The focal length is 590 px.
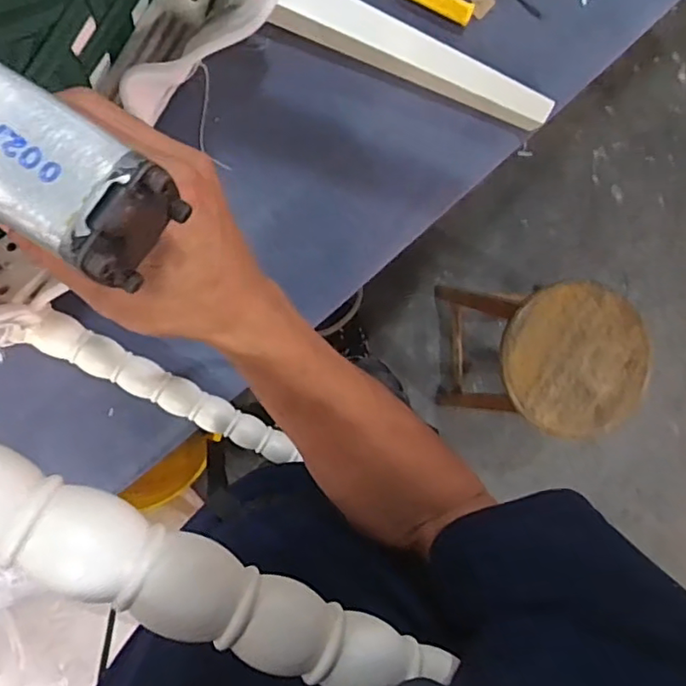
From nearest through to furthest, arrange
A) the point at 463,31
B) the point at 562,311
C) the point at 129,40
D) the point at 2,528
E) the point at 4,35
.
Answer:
the point at 2,528, the point at 4,35, the point at 129,40, the point at 463,31, the point at 562,311

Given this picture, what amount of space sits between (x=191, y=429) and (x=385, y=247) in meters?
0.308

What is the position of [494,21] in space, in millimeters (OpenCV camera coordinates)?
(179, -378, 680)

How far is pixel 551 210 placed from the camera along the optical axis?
1.480m

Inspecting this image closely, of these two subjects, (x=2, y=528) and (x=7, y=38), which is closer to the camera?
(x=2, y=528)

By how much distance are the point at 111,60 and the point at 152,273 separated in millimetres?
454

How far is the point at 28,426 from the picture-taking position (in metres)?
0.668

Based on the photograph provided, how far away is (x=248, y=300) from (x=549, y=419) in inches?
33.03

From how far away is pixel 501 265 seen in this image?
1426mm

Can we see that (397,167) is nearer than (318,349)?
No

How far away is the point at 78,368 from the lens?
62.5 cm

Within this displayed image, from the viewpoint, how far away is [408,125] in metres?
0.659

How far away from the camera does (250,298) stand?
0.288m

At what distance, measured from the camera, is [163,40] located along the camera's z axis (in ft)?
2.008

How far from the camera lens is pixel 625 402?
1007 millimetres

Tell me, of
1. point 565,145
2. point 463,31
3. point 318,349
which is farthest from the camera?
point 565,145

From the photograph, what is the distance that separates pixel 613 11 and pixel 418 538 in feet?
2.173

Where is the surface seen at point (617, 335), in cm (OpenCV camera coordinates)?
(46.3, -1.2, 97.6)

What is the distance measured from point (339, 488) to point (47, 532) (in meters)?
0.196

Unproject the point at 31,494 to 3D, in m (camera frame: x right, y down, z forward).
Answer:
(-0.112, 0.054, 0.216)

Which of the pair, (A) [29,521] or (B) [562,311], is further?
(B) [562,311]

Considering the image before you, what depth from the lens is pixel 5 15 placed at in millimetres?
401

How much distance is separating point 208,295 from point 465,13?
556 millimetres
